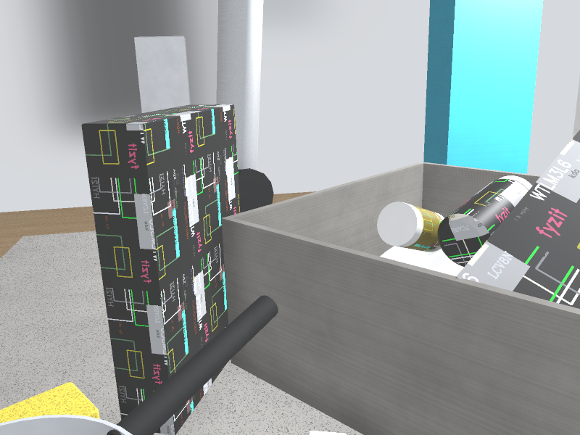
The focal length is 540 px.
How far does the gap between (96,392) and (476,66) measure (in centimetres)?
146.0

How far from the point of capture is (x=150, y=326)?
46.0 cm

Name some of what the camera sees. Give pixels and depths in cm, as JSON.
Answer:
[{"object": "jar", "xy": [479, 217], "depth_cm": 54.5}, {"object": "box", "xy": [162, 239], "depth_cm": 44.8}, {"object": "bottle", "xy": [409, 227], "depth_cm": 58.6}]

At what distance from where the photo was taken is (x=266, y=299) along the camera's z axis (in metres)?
0.47

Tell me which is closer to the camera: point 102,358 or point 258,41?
point 102,358

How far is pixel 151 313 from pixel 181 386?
89mm

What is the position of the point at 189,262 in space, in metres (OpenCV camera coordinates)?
(-0.093, 0.041, 0.499)

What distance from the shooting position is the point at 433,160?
179.1 cm

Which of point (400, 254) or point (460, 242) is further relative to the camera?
point (400, 254)

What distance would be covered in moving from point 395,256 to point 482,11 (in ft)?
3.85

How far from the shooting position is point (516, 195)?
23.26 inches

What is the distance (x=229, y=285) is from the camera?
1.884 feet

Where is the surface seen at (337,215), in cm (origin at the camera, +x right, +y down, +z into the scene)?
(6.1, -0.2, 68.8)

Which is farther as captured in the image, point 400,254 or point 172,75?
point 172,75

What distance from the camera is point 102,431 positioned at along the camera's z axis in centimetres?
36.0

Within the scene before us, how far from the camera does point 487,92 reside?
5.413 feet

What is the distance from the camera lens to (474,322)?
379mm

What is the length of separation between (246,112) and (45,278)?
16.97 inches
